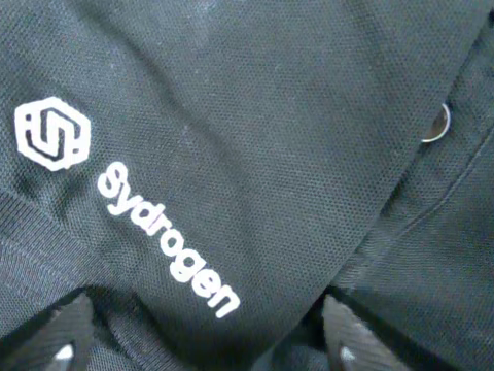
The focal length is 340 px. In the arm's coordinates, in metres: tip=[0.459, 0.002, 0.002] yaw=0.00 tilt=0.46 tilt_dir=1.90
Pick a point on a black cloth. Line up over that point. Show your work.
Black cloth: at (260, 103)
Where the gripper would land: (207, 303)
Error right in the picture ≈ 0.015 m
Error up in the picture ≈ 0.058 m
Picture right, in the arm's axes = (cos(yaw), sin(yaw)) = (cos(0.00), sin(0.00)) = (1.000, 0.000)
Picture up, in the arm's axes = (-sin(yaw), cos(yaw)) = (0.000, 1.000)
Move = error right * picture right + error up * picture up = 0.015 * (1.000, 0.000) + 0.058 * (0.000, 1.000) = (0.015, 0.058) m
New position = tip + move = (0.459, 0.002) + (0.015, 0.058) = (0.474, 0.060) m
Length of the move = sqrt(0.015^2 + 0.058^2) = 0.060 m
Already lined up (within 0.02 m)? 0.060 >= 0.02, so no
